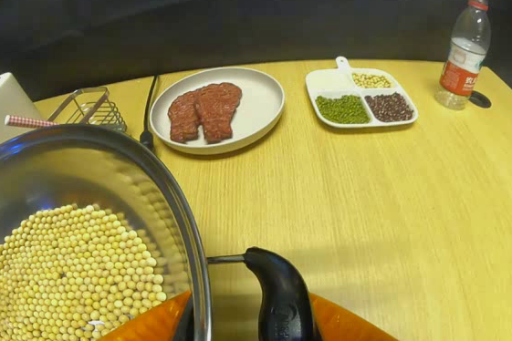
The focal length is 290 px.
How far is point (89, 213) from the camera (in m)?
0.215
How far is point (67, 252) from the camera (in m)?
0.193
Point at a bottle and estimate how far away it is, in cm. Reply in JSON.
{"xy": [458, 74], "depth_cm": 33.6}
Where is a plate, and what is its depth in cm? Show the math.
Position in the image: (263, 94)
Edges: (150, 120), (284, 101)
Span in the image = √((284 - 150)² + (120 - 101)²) = 135 px
Actual span ≈ 20.9 cm
Depth = focal length × actual span / span in the image = 290 × 20.9 / 135 = 44.9 cm
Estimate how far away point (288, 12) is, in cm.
44.2
